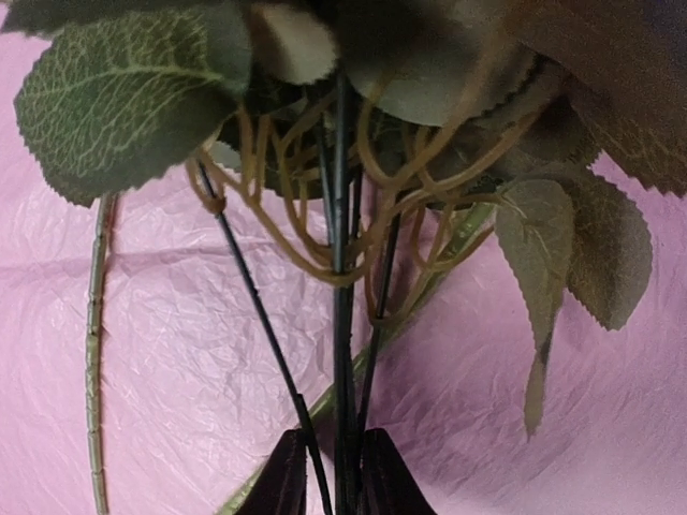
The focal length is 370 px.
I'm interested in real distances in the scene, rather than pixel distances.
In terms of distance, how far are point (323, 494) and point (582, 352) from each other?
0.270 feet

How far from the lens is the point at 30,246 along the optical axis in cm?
11.5

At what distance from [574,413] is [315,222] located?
9.8cm

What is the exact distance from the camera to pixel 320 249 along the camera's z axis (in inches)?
3.67

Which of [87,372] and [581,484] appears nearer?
[581,484]

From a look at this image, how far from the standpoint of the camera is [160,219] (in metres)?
0.11

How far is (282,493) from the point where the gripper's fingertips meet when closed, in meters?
0.03

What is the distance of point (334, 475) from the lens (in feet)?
0.24

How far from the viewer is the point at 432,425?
9.6cm

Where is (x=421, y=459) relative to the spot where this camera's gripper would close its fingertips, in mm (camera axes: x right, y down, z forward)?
(26, 8, 3)

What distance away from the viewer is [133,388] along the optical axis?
0.358 ft

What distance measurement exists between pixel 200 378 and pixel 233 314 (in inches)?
0.96

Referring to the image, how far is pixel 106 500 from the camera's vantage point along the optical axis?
0.376ft

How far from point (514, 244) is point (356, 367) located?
0.174 feet

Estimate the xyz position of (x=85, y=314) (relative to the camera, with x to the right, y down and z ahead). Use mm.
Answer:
(-90, 21, 111)

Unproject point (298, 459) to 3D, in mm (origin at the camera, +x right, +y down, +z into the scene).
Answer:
(-8, 48, 79)

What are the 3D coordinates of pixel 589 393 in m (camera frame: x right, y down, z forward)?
(0.079, 0.042, 0.089)

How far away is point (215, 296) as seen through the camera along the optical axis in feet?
0.34

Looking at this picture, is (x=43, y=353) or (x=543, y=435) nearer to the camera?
(x=543, y=435)

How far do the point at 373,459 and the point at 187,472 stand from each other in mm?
74

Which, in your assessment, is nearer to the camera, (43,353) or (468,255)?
(468,255)

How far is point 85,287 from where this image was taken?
111 mm

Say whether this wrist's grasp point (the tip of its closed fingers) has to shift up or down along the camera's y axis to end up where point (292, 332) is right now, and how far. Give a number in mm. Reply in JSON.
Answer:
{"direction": "up", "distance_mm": 31}

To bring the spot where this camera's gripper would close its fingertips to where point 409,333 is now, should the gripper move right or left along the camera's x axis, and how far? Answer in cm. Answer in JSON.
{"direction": "right", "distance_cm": 2.0}

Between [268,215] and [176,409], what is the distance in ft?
0.23
